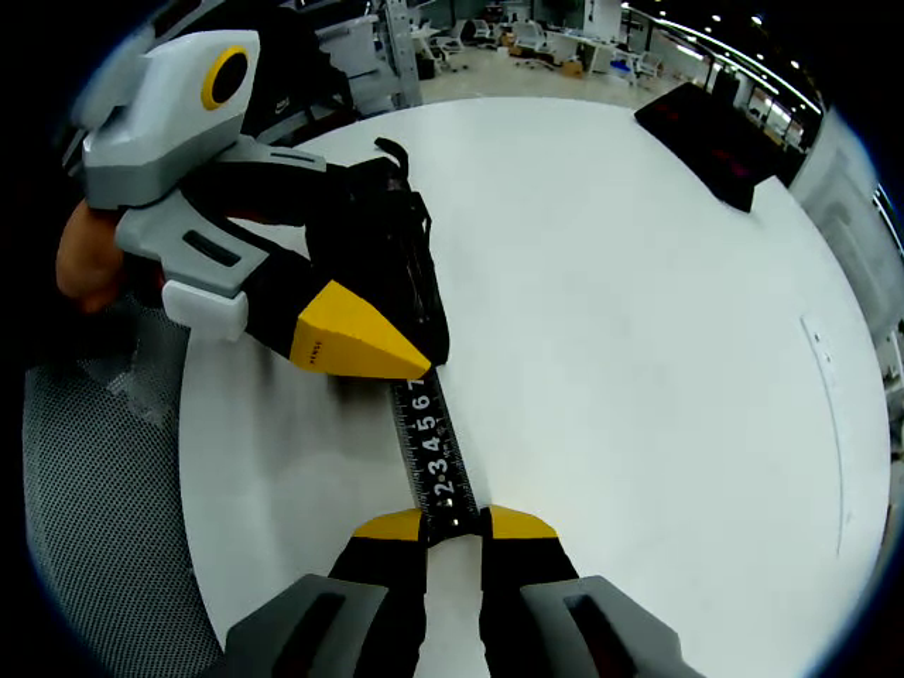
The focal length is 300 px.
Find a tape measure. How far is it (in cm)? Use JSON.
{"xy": [431, 452], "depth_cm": 11.2}
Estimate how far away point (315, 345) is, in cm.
9.7
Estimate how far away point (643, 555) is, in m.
0.11
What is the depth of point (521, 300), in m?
0.17
